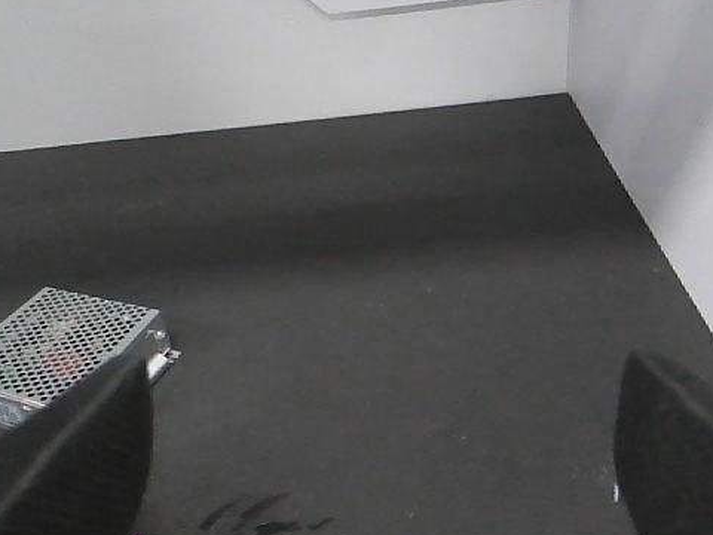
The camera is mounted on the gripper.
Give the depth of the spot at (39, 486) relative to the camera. 8.6 centimetres
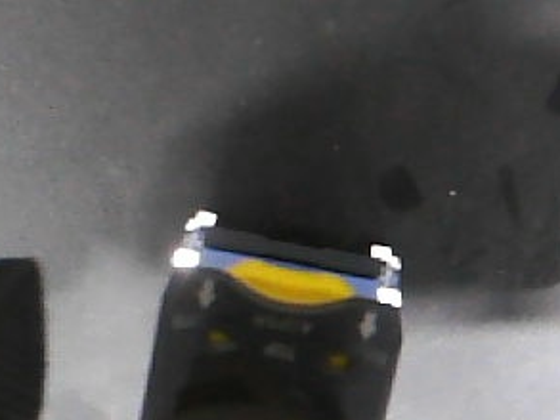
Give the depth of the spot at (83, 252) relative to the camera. 14.9 centimetres
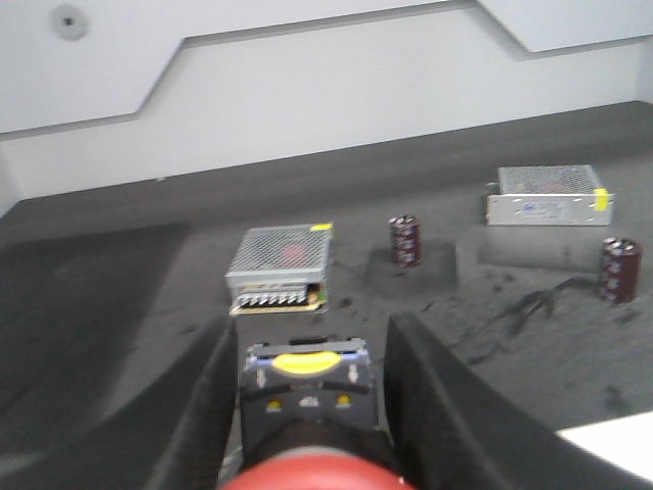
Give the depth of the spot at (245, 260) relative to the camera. 52.5 centimetres
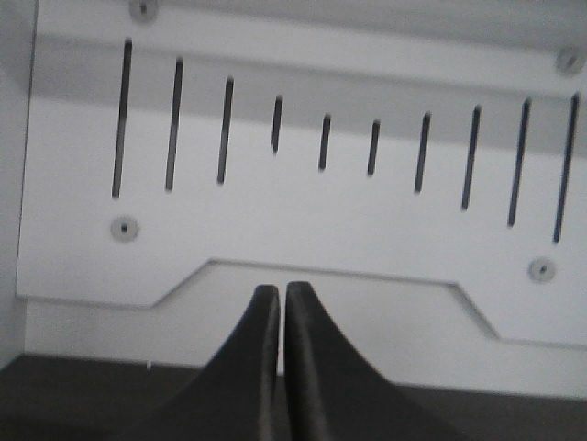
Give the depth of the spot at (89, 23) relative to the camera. 86.6 centimetres
